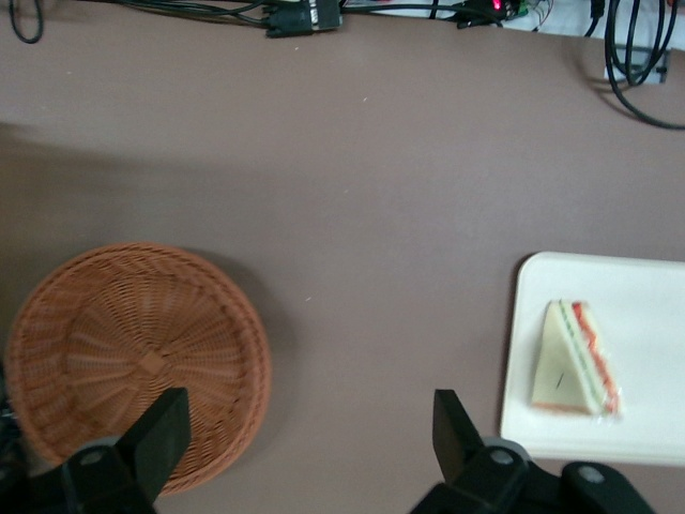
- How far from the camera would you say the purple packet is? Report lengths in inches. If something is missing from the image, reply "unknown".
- unknown
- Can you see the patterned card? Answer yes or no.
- No.
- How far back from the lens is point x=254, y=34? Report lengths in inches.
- 19.6 inches.
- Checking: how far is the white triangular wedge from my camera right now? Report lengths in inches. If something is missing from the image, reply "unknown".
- 18.9 inches.
